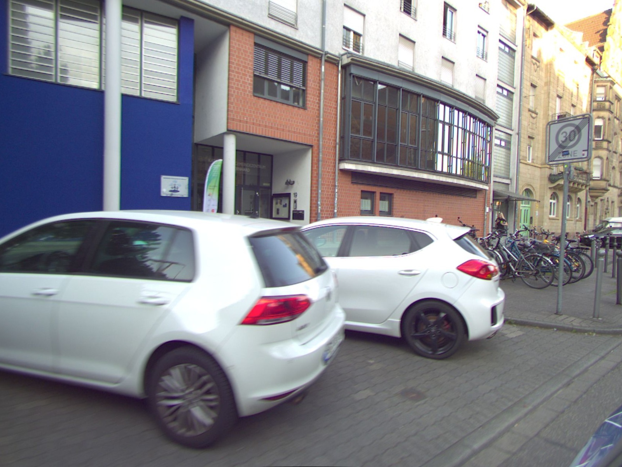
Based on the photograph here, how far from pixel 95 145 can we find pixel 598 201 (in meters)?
44.1

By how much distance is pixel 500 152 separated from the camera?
25.4 meters

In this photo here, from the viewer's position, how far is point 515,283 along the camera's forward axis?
8.39 metres

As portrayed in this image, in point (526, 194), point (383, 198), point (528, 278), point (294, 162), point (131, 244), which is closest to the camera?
point (131, 244)

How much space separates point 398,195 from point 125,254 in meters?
16.5

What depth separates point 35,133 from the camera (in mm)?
10166

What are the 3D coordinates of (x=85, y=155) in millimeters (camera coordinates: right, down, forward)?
(-6303, -2097, 10732)

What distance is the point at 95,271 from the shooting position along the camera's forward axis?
274cm

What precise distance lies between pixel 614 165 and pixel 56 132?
50083 mm

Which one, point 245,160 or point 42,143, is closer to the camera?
point 42,143

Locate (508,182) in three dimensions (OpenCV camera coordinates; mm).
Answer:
(13400, -3335, 26212)

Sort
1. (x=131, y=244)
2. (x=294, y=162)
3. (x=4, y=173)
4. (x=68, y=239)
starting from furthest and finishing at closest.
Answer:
(x=294, y=162) → (x=4, y=173) → (x=68, y=239) → (x=131, y=244)

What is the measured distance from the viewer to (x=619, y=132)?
42328mm

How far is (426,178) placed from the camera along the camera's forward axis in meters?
19.2

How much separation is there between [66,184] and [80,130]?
1476 mm

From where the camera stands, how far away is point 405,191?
18.5 meters

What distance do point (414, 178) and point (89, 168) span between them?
14.1 metres

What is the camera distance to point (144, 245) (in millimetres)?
2822

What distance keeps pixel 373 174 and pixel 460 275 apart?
43.8 feet

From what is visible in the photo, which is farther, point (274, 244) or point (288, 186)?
point (288, 186)

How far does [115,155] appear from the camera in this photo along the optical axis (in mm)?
10585

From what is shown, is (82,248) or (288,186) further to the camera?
(288,186)

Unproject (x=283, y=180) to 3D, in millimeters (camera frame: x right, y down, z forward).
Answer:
(-1160, -2162, 16430)
